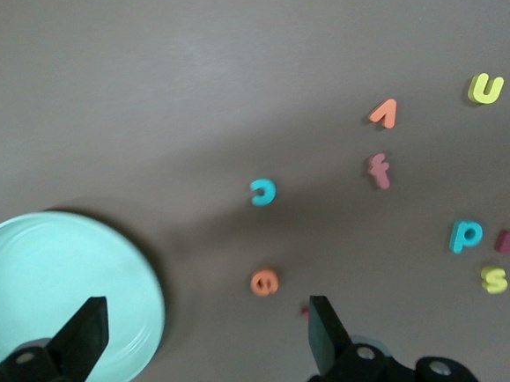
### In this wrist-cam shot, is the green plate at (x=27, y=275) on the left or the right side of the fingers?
left

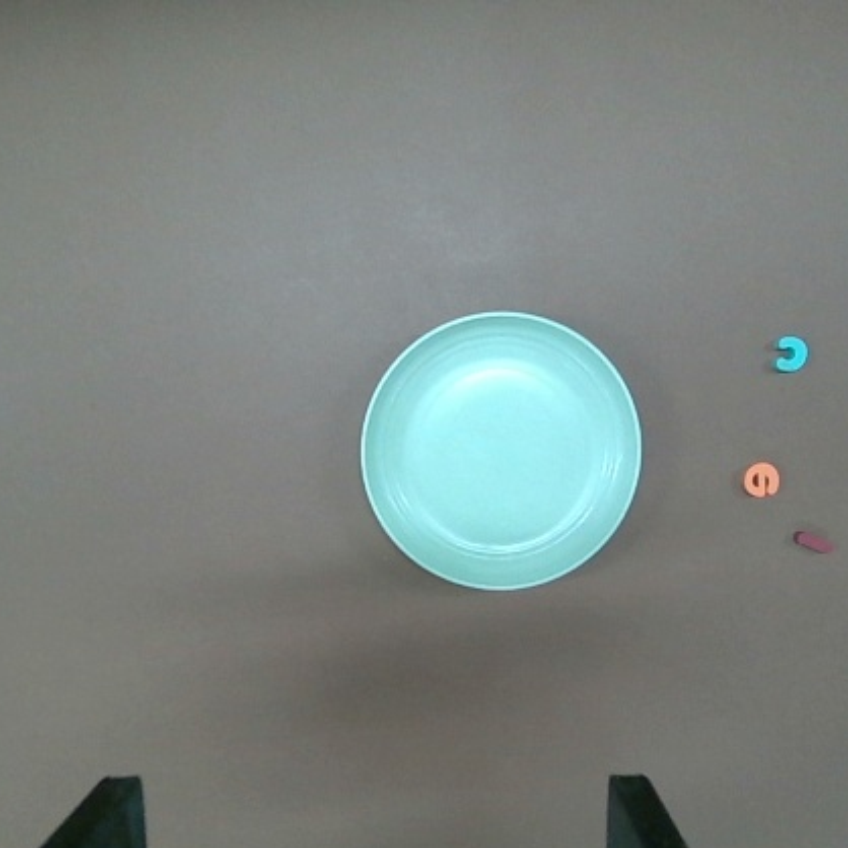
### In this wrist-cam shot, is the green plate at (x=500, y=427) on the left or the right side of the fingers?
right

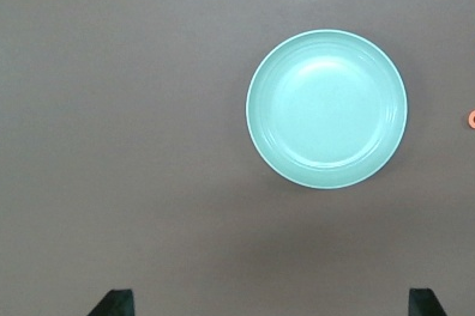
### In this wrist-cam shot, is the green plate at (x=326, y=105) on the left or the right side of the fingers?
right

